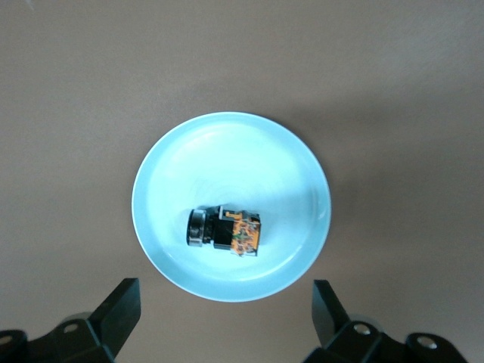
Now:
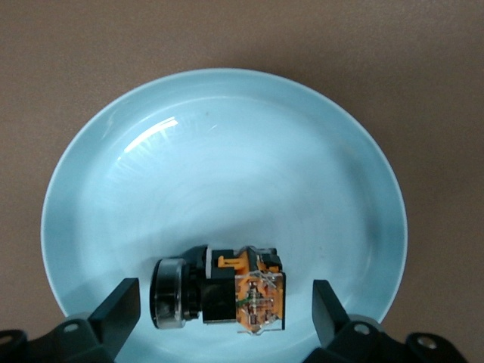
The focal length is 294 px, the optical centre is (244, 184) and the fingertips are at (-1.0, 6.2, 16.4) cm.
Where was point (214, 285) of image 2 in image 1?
[222, 223]
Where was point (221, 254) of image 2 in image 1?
[228, 211]
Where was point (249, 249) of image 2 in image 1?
[244, 212]
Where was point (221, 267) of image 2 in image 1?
[227, 216]
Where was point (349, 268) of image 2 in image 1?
[300, 231]
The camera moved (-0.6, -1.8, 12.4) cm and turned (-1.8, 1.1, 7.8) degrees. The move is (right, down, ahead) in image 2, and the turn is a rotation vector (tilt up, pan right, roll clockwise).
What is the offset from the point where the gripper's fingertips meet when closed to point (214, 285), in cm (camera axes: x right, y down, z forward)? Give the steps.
Match in image 1: (222, 223)
Lens distortion: small
With the camera's turn undone = (222, 223) rotated by (1.8, -1.1, -7.8) degrees = (221, 217)
Parallax in y = 217 - 285 = -68 px
Pixels from centre = 217 - 184 = 33 px
Depth = (focal length · move down - pixels from centre · move ahead) / parallax = (294 · (-1.8) - 33 · 12.4) / (-68) = (-529.2 - 409.2) / (-68) = -938.4 / (-68) = 13.8 cm
Right of the camera = (x - centre x) · depth / focal length = (214 - 244) · 13.8 / 294 = -1.4 cm
Down from the camera = (y - centre y) · depth / focal length = (285 - 184) · 13.8 / 294 = 4.7 cm
Offset = (right, down, depth) - fingertips = (-1.4, 4.7, 13.8) - (-1.0, 6.2, 16.4) = (-0.4, -1.5, -2.6) cm
Is that point where the fingertips would close? maybe
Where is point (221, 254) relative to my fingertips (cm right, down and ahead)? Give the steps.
Match in image 1: (228, 211)
Lens distortion: small
With the camera's turn undone = (228, 211) rotated by (1.8, -1.1, -7.8) degrees = (226, 204)
Parallax in y = 204 - 254 = -50 px
Pixels from centre = 204 - 184 = 20 px
Depth = (focal length · move down - pixels from centre · move ahead) / parallax = (294 · (-1.8) - 20 · 12.4) / (-50) = (-529.2 - 248) / (-50) = -777.2 / (-50) = 15.5 cm
Right of the camera = (x - centre x) · depth / focal length = (221 - 244) · 15.5 / 294 = -1.2 cm
Down from the camera = (y - centre y) · depth / focal length = (254 - 184) · 15.5 / 294 = 3.7 cm
Offset = (right, down, depth) - fingertips = (-1.2, 3.7, 15.5) - (-1.0, 6.2, 16.4) = (-0.2, -2.5, -0.9) cm
Is that point where the fingertips would close? no
